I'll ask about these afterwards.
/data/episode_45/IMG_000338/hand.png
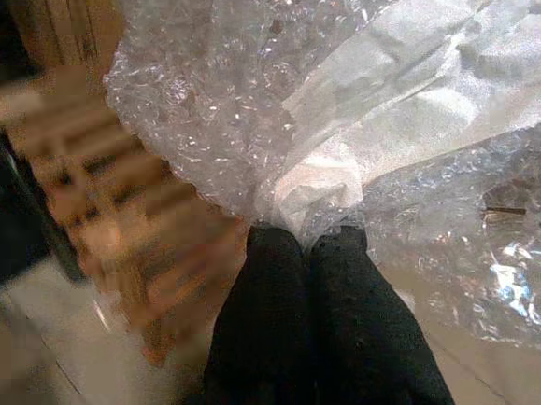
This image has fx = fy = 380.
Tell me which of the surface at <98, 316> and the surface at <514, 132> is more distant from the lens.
surface at <98, 316>

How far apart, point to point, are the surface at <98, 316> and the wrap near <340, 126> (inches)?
29.2

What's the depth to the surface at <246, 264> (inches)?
2.9

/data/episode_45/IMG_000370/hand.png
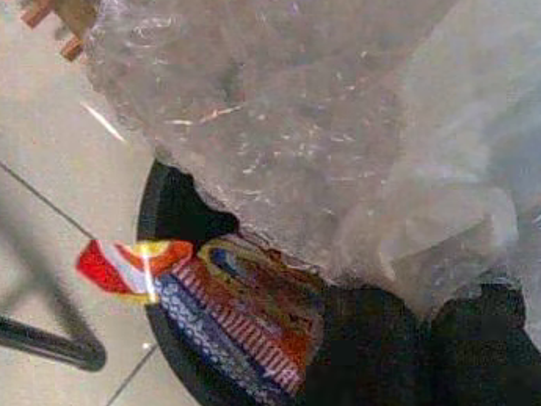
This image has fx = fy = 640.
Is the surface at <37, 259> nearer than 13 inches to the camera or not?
No

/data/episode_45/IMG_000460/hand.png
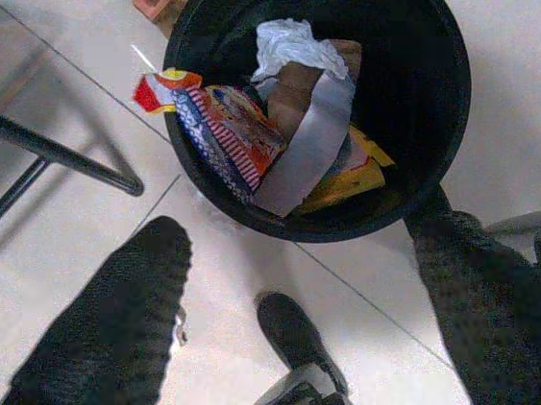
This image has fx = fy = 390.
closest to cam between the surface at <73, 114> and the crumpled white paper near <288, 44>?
crumpled white paper near <288, 44>

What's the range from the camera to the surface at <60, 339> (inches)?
2.4

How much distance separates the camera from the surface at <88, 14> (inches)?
22.4

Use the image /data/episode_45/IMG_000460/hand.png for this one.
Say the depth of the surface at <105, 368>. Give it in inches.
2.3

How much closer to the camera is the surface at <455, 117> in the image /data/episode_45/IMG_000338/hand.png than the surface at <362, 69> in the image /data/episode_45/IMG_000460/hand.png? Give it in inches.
14.3

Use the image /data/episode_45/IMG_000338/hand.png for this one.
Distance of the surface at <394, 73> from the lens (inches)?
3.4

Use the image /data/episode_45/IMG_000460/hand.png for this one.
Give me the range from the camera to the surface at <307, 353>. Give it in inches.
20.2

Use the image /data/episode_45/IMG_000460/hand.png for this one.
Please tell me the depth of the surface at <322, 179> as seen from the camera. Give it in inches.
17.0

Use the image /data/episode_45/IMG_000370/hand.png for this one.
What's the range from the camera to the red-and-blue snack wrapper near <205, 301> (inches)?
13.9

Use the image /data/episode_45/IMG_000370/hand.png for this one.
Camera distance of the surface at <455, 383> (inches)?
2.5

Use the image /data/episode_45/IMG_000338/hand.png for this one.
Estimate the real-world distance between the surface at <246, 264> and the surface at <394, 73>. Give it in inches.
2.2

